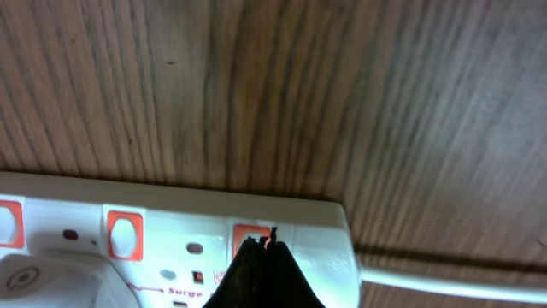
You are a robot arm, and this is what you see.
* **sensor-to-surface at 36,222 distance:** 0.12 m
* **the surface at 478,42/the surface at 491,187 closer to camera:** The surface at 478,42
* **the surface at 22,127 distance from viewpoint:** 0.12 m
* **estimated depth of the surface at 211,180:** 0.13 m
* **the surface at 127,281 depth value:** 0.12 m
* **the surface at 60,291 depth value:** 0.10 m
